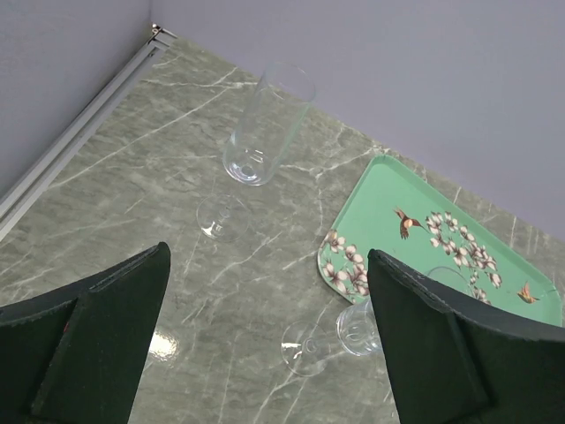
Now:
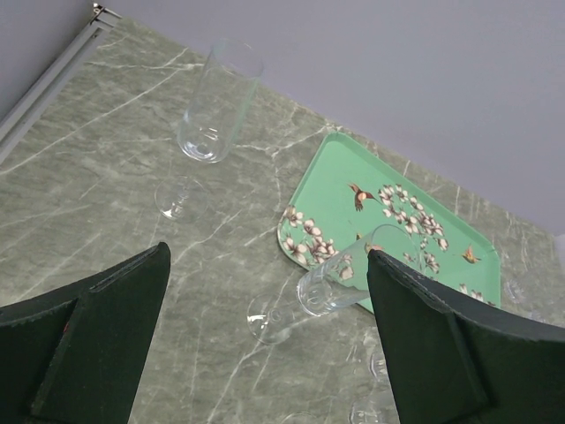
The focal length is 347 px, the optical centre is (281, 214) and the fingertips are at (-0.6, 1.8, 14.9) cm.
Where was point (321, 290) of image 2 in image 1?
[363, 327]
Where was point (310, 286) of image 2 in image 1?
[351, 321]
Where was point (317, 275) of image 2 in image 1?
[360, 310]
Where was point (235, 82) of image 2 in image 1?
[284, 103]
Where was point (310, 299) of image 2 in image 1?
[349, 335]
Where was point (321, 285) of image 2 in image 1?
[363, 322]
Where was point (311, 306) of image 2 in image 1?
[349, 343]
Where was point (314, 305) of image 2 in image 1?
[353, 341]
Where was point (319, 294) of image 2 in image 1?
[359, 331]
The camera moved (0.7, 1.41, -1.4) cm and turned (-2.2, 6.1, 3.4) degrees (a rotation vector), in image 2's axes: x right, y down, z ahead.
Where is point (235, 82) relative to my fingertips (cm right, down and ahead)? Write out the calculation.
Match in image 1: (284, 103)
Lens distortion: small
Without the rotation = (284, 103) rotated by (2.2, -6.1, -3.4) degrees = (240, 89)
Shift in y = 89 - 82 = 7 px, too small to triangulate
Depth ~ 33.3 cm
Right of the camera = (x - centre x) * depth / focal length = (235 - 281) * 33.3 / 347 = -4.4 cm
Down from the camera = (y - centre y) * depth / focal length = (82 - 214) * 33.3 / 347 = -12.7 cm
Offset = (right, down, depth) - fingertips = (-4.4, -12.7, 33.3) - (-0.6, 1.8, 14.9) = (-3.8, -14.5, 18.4) cm
Is that point where the fingertips would close? no
